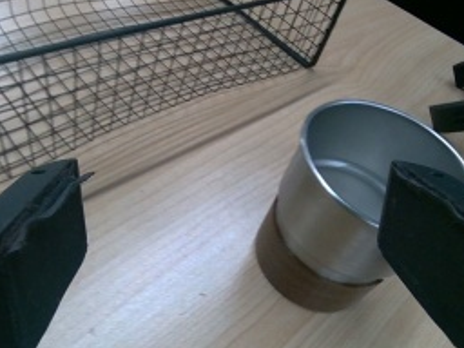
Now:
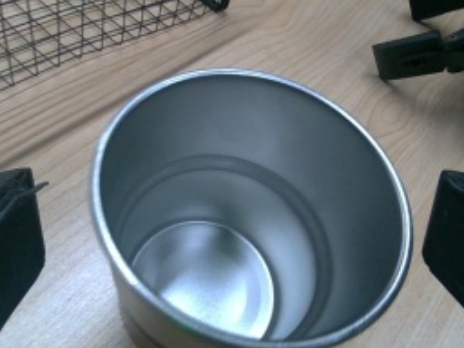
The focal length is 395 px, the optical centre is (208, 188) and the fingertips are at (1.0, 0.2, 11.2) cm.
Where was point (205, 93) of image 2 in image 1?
[337, 116]
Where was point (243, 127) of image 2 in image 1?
[360, 139]
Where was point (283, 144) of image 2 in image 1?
[387, 151]
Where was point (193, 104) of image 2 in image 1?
[329, 123]
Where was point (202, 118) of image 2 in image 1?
[333, 131]
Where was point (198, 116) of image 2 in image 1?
[332, 130]
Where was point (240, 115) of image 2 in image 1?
[358, 130]
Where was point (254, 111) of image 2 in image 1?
[368, 128]
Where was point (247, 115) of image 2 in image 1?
[363, 131]
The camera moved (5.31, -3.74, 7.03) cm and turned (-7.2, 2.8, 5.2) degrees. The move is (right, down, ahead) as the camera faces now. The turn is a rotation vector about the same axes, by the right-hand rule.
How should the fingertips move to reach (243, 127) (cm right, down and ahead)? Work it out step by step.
In image 1: (360, 139)
Lens distortion: small
Corrected for the turn = (360, 139) rotated by (7.2, -2.8, -5.2) degrees = (335, 76)
Disparity in x = 335 − 243 = 92 px
Pixels from centre = 335 − 208 = 127 px
Depth = (focal length × move right − pixels from centre × move ahead) ÷ disparity = (395 × 5.31 − 127 × 7.03) ÷ 92 = (2097.45 − 892.81) ÷ 92 = 1204.64 ÷ 92 = 13.1 cm
Right of the camera = (x − centre x) × depth ÷ focal length = (243 − 208) × 13.1 ÷ 395 = 1.2 cm
Down from the camera = (y − centre y) × depth ÷ focal length = (127 − 188) × 13.1 ÷ 395 = -2.0 cm
Offset = (right, down, depth) − fingertips = (1.2, -2.0, 13.1) − (1.0, 0.2, 11.2) = (0.2, -2.2, 1.9) cm
Between the fingers? no
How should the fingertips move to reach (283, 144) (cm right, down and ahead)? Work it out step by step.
In image 1: (387, 151)
Lens distortion: small
Corrected for the turn = (387, 151) rotated by (7.2, -2.8, -5.2) degrees = (362, 86)
Disparity in x = 362 − 283 = 79 px
Pixels from centre = 362 − 208 = 154 px
Depth = (focal length × move right − pixels from centre × move ahead) ÷ disparity = (395 × 5.31 − 154 × 7.03) ÷ 79 = (2097.45 − 1082.62) ÷ 79 = 1014.83 ÷ 79 = 12.8 cm
Right of the camera = (x − centre x) × depth ÷ focal length = (283 − 208) × 12.8 ÷ 395 = 2.4 cm
Down from the camera = (y − centre y) × depth ÷ focal length = (144 − 188) × 12.8 ÷ 395 = -1.4 cm
Offset = (right, down, depth) − fingertips = (2.4, -1.4, 12.8) − (1.0, 0.2, 11.2) = (1.4, -1.6, 1.6) cm
Between the fingers? no
